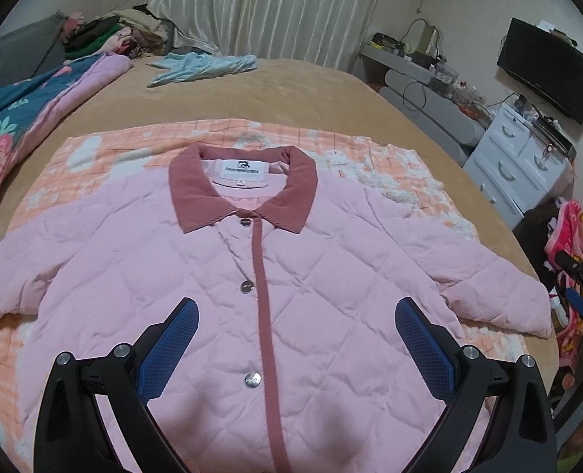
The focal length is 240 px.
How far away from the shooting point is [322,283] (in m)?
0.273

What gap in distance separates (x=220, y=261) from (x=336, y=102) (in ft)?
2.497

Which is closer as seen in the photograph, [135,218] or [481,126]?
[135,218]

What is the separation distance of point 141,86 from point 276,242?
893 mm

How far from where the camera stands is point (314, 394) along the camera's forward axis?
187 mm

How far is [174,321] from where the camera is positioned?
0.085m

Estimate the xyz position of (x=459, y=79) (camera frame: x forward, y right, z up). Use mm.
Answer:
(1336, 1419, 1334)

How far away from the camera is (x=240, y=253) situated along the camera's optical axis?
280mm

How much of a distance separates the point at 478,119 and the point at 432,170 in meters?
1.099

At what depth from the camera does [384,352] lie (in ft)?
0.736

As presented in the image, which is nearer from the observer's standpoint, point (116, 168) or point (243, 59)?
point (116, 168)

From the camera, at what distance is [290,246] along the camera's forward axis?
0.984 ft

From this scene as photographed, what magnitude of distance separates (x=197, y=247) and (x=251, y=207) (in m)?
0.096

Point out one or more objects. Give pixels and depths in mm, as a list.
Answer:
- orange-and-white checked blanket (112, 150): 384 mm
- tan bedspread (295, 91): 774 mm

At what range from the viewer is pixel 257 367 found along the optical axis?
0.198 metres

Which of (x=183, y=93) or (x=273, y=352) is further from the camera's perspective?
(x=183, y=93)

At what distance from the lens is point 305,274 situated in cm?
27.7

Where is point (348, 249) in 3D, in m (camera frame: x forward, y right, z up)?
(0.309, 0.074, -0.017)
